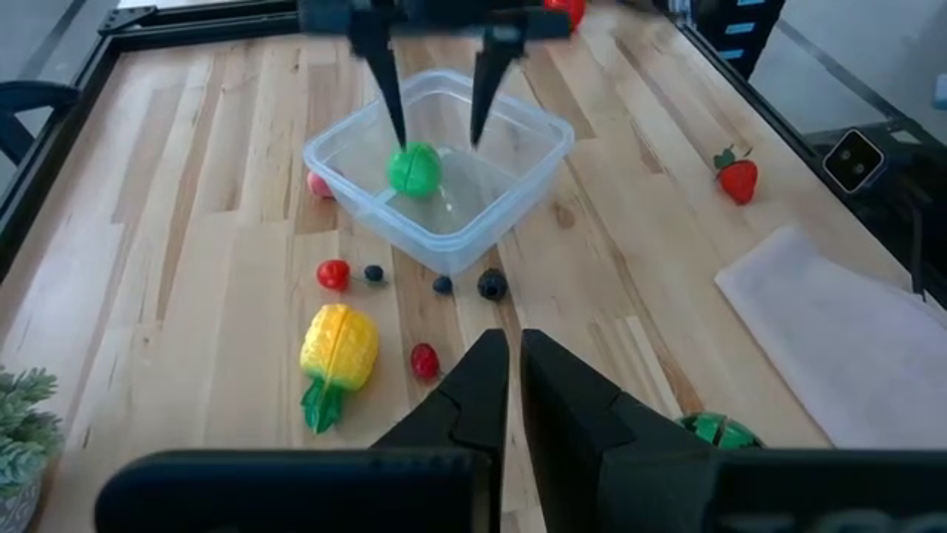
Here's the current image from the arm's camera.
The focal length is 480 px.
To hold on to the strawberry at pixel x=737, y=172 with a single half-width crop, which side should I cut away, right or left?
left
A tray lid slides in from the camera's right side. Which is hidden last: the yellow fruit at pixel x=341, y=345 or the strawberry at pixel x=737, y=172?
the yellow fruit
Nudging the round red toy fruit at pixel x=425, y=364 sideways with fingers on its right side in the camera's view: toward the gripper or away from the gripper?
away from the gripper
Which of the round red toy fruit at pixel x=425, y=364 or the strawberry at pixel x=737, y=172 leaves more empty space between itself and the top of the image?
the round red toy fruit
